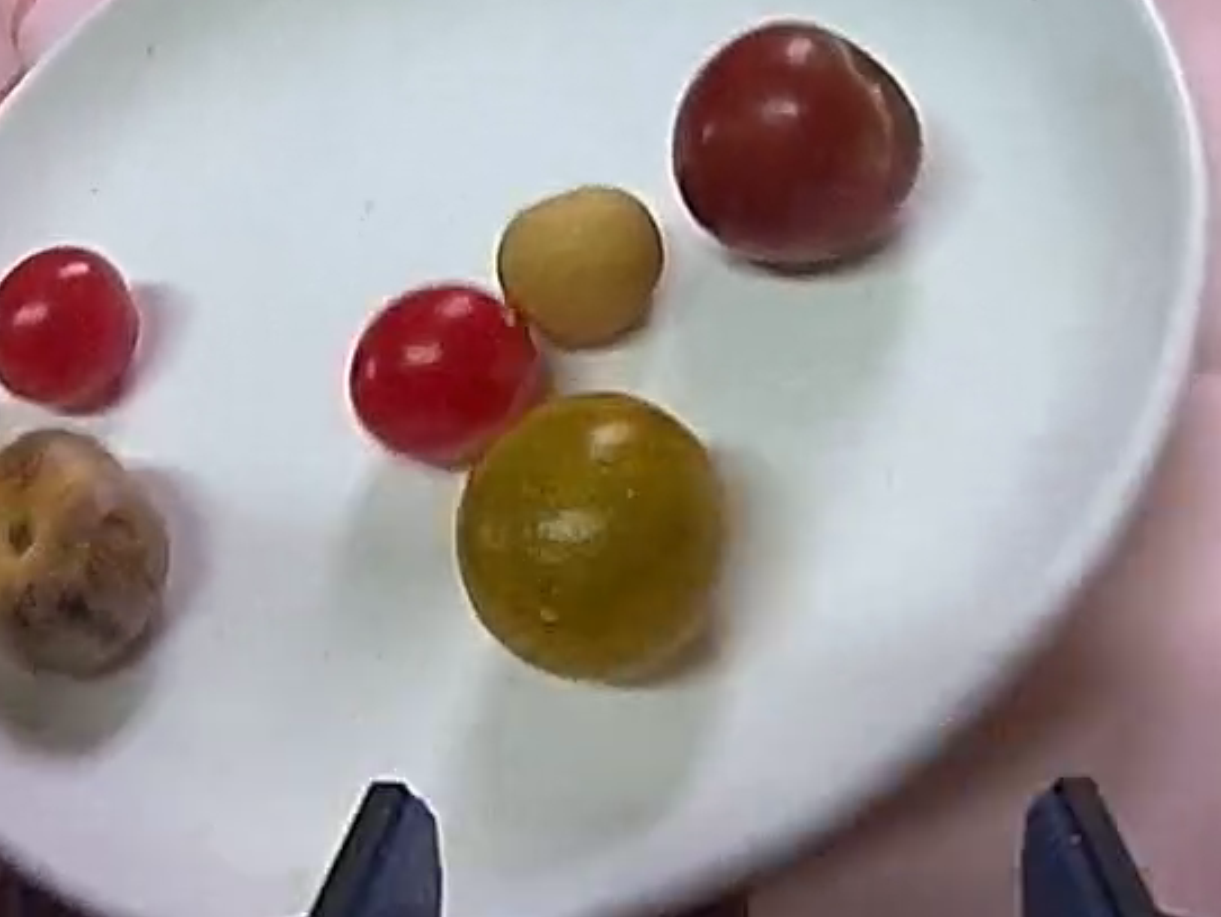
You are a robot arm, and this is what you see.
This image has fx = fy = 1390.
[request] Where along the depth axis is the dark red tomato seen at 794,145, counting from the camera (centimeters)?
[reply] about 21.4 cm
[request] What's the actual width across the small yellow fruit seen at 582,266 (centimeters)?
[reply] about 2.7 cm
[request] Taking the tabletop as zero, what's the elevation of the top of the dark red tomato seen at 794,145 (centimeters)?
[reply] about 3.8 cm
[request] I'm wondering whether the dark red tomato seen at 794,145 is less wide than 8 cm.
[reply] yep
